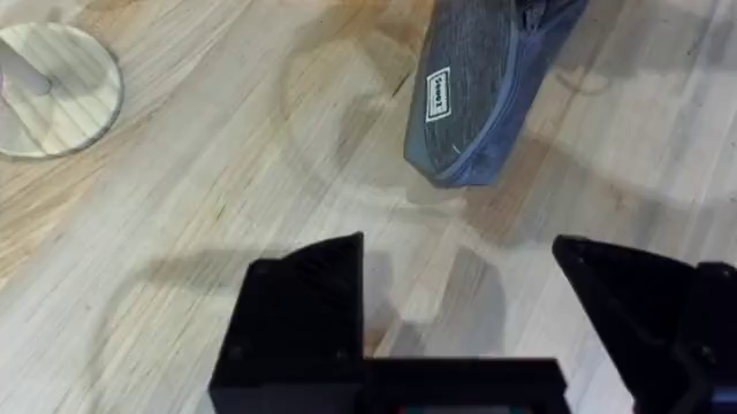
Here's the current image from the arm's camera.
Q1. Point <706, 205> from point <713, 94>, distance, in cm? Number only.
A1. 11.5

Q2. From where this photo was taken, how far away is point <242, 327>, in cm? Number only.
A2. 13.6

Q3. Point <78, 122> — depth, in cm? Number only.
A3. 28.9

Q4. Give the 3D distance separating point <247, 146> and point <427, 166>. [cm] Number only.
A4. 13.7

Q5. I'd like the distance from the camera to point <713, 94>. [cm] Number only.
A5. 40.3

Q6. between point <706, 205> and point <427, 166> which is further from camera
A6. point <706, 205>

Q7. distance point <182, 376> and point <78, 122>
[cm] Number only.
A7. 18.7

